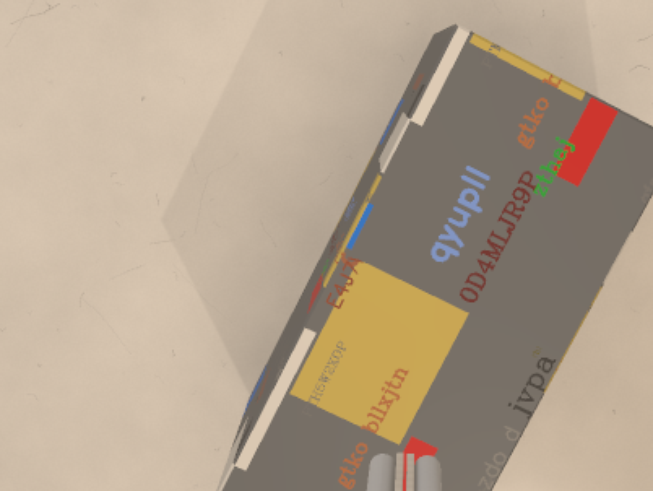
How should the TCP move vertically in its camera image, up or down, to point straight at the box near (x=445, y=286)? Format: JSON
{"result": "up"}

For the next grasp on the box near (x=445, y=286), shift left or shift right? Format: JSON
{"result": "right"}

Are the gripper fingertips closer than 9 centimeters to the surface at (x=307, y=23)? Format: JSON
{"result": false}

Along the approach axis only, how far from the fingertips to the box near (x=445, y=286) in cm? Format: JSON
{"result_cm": 6.9}

